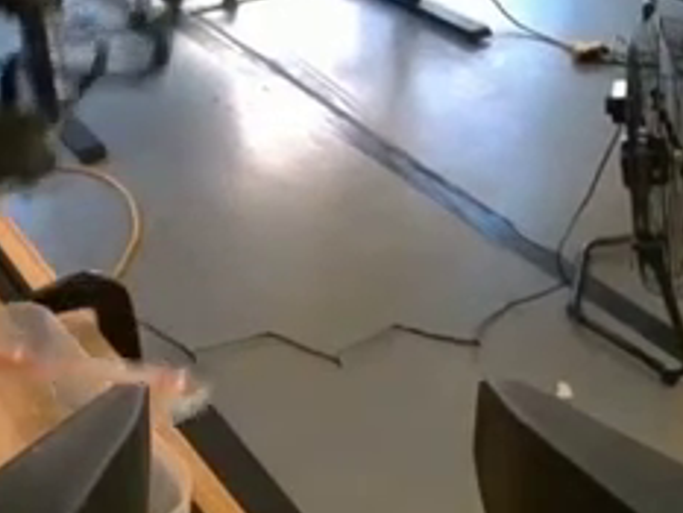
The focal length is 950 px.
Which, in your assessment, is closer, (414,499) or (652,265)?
(414,499)

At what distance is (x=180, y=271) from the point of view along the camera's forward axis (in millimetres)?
2188

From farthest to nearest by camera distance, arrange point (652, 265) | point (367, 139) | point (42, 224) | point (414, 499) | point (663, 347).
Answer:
point (367, 139) > point (42, 224) > point (663, 347) > point (652, 265) > point (414, 499)

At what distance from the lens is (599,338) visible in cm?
201.7

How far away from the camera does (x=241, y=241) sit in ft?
7.478

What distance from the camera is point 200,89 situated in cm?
294.8

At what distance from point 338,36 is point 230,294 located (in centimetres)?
145.7

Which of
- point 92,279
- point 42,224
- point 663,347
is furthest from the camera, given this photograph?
point 42,224

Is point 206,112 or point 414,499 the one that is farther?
point 206,112

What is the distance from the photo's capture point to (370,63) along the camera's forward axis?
3108 millimetres

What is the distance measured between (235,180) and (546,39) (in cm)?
132.8

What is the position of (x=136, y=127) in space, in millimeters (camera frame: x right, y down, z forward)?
(-608, -379, 2745)

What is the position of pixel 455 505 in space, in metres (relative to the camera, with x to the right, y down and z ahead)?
(0.188, 0.423, 1.646)

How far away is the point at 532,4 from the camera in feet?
11.490

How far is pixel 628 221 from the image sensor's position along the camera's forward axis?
2.374 meters

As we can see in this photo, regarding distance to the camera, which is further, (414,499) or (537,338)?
(537,338)

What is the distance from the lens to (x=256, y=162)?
2.595 metres

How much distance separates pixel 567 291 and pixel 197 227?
2.889 ft

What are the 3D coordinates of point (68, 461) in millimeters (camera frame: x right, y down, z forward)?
(-24, 18, 80)

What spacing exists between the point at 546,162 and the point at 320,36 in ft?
3.432

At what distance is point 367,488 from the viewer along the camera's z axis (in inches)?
65.74

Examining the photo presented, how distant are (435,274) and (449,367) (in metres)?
0.317

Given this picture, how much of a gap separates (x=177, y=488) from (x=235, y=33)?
299.1 cm
